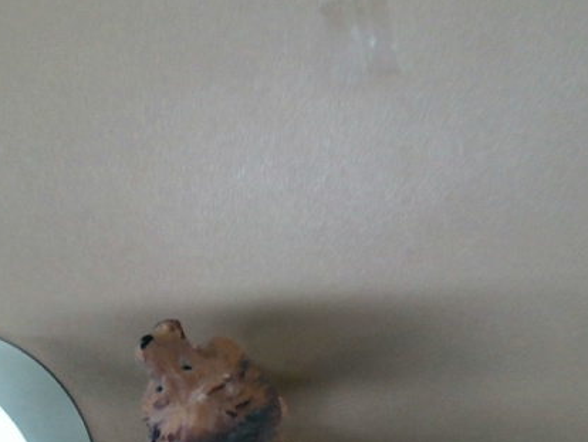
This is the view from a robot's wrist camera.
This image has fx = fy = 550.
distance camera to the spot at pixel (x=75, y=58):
0.20 m
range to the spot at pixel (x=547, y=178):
0.19 m
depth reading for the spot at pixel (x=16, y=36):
0.20 m
